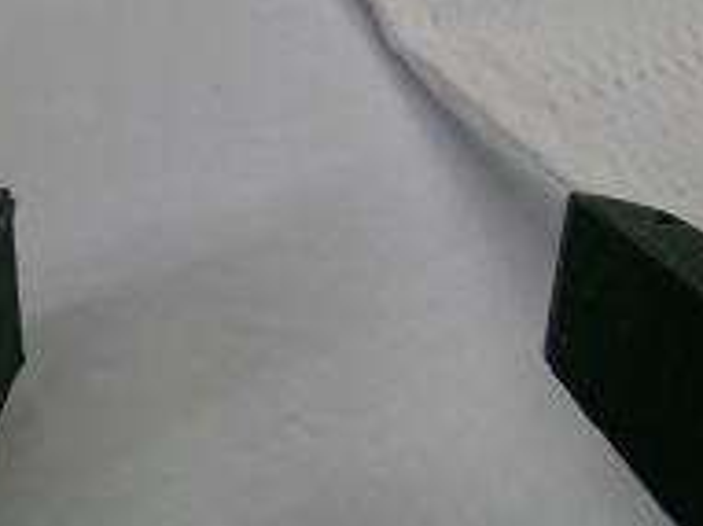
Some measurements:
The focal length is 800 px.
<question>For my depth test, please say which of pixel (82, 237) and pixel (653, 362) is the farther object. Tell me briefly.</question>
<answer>As for pixel (82, 237) and pixel (653, 362), the farther away is pixel (82, 237).</answer>
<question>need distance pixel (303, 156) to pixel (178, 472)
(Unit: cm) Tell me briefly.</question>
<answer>Between pixel (303, 156) and pixel (178, 472), the distance is 6 centimetres.</answer>
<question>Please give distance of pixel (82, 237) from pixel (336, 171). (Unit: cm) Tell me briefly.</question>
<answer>Taking depth into account, pixel (82, 237) and pixel (336, 171) are 5 centimetres apart.</answer>
